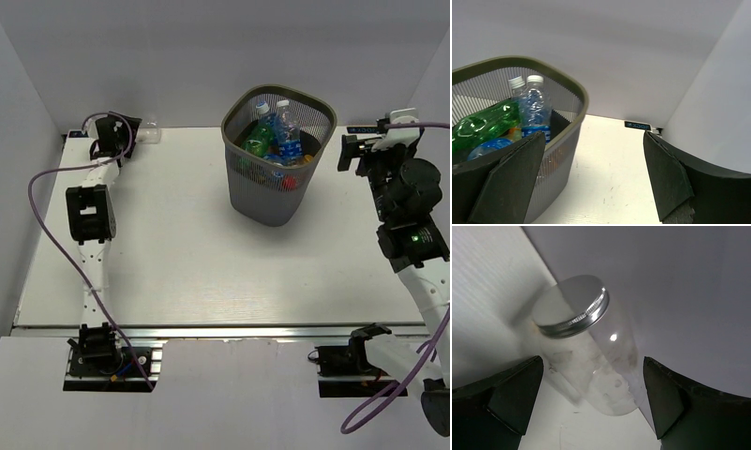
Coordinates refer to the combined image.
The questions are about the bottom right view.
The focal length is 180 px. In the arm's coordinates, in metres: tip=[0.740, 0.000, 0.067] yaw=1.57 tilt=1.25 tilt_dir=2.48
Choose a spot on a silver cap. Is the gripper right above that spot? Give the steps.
Silver cap: at (571, 305)
Going straight down, the gripper lands at: (557, 357)
Error right in the image ≈ -0.039 m, ignoring height (the point only appears right of the landing spot because of the viewpoint)
Error up in the image ≈ 0.039 m
Image right, in the arm's axes = (cos(yaw), sin(yaw)) = (cos(1.57), sin(1.57)) = (0.001, 1.000)
Image up, in the arm's axes = (-sin(yaw), cos(yaw)) = (-1.000, 0.001)
Move = error right × image right + error up × image up = -0.039 × (0.001, 1.000) + 0.039 × (-1.000, 0.001) = (-0.039, -0.039) m
Target = tip + move = (0.740, 0.000) + (-0.039, -0.039) = (0.701, -0.039) m
Length of the move = √((-0.039)² + (-0.039)²) = 0.055 m
Lined up (within 0.02 m)? 0.055 ≥ 0.02, so no
